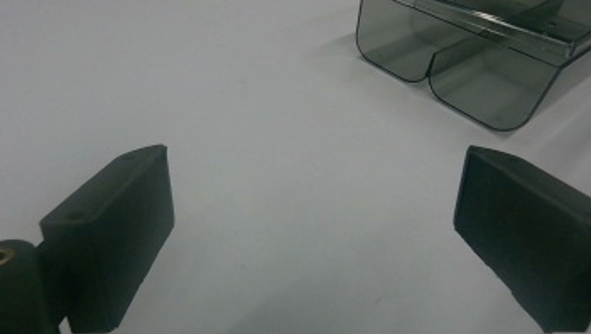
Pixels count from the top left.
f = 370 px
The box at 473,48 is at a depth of 19.2 cm.
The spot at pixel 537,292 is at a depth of 7.3 cm.
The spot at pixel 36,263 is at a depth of 6.0 cm.
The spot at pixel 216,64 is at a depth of 23.9 cm.
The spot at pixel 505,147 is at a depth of 19.6 cm.
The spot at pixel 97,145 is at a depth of 17.5 cm.
